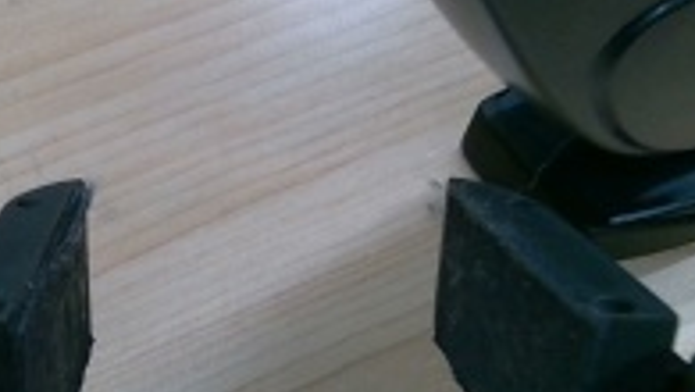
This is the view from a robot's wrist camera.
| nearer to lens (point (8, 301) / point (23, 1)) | Point (8, 301) |
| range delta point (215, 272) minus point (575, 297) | 9.9 centimeters |
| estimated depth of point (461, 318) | 10.3 centimeters |
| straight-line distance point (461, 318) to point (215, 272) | 9.0 centimeters |
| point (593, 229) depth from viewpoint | 18.3 centimeters |
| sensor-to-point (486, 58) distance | 13.0 centimeters |
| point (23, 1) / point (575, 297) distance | 21.0 centimeters |
